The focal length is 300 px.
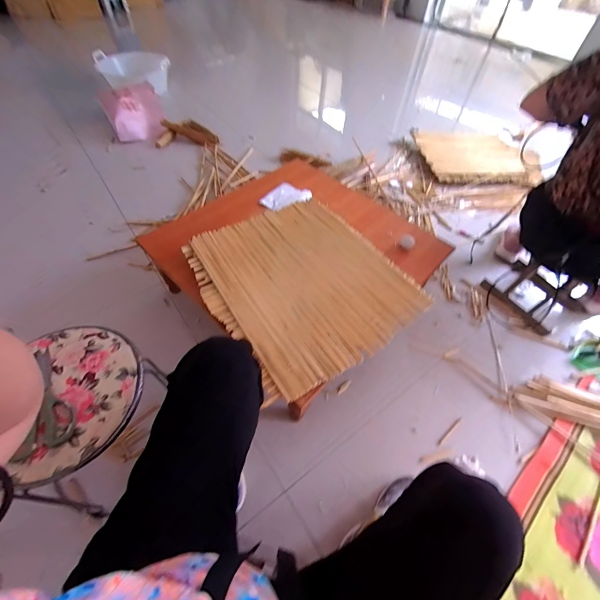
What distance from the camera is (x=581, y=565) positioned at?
64.9 cm

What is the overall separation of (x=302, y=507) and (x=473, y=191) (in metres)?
1.51

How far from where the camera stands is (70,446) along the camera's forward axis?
1.626 ft

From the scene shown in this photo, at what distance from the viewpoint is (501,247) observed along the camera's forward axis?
4.005 ft

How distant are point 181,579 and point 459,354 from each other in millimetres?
902

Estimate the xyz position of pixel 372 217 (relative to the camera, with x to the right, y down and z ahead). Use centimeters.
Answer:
(23.9, -27.1, 98.0)

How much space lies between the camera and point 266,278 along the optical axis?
2.508 ft

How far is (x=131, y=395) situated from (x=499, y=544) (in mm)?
582

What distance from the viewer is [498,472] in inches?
29.67

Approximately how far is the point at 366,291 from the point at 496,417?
52.4 centimetres

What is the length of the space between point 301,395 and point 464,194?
1.34m

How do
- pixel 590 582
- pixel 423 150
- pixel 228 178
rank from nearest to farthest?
1. pixel 590 582
2. pixel 228 178
3. pixel 423 150

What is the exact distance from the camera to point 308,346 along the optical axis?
26.56 inches

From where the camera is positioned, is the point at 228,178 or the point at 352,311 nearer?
the point at 352,311

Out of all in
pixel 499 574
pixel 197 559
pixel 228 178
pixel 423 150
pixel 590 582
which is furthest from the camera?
pixel 423 150

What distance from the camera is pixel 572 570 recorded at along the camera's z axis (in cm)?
64.5

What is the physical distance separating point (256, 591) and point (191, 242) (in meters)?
0.73

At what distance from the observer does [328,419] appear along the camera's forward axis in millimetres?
827

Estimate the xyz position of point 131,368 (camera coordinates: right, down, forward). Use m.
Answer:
(-0.326, 0.132, 0.576)

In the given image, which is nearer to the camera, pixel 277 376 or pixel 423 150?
pixel 277 376

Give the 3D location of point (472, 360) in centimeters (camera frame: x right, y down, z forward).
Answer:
(54.6, 19.1, 94.2)

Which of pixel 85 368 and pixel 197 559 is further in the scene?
pixel 85 368

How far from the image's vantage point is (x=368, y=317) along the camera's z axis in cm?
72.5
